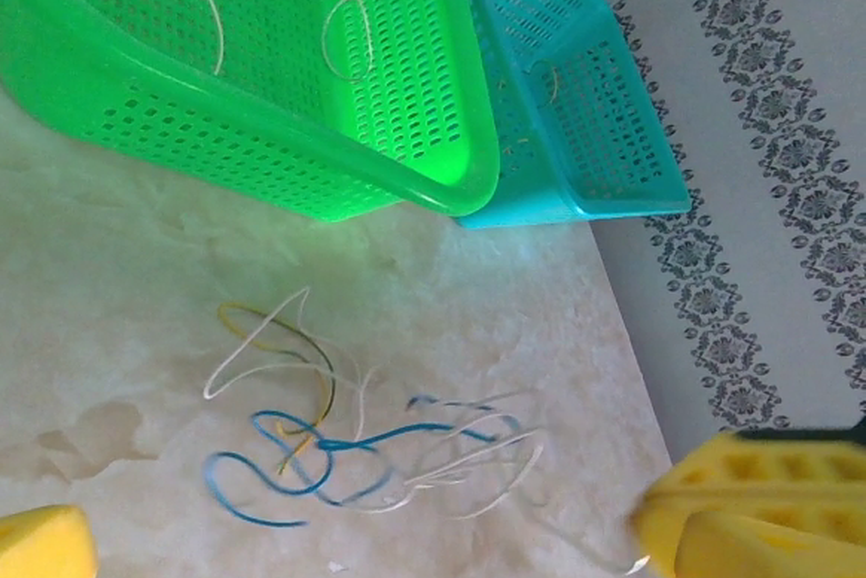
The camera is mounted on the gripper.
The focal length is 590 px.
Quick one: gripper-relative move to the bright green perforated plastic basket seen at (103,45), all three components? [centimetres]
Left by 8.3 centimeters / up by 7.1 centimeters / forward by 12.0 centimeters.
